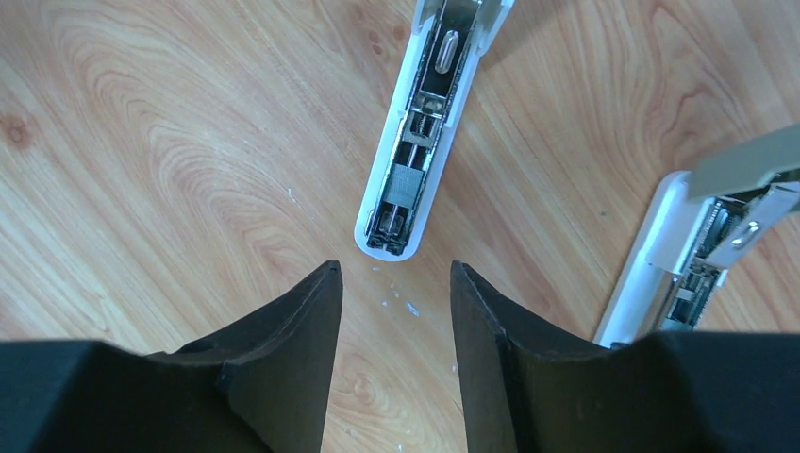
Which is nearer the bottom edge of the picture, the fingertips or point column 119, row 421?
point column 119, row 421

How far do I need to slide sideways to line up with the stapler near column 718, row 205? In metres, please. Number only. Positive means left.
-0.130

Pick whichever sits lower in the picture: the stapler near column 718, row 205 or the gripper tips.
the gripper tips

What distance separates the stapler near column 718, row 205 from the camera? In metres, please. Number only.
0.154

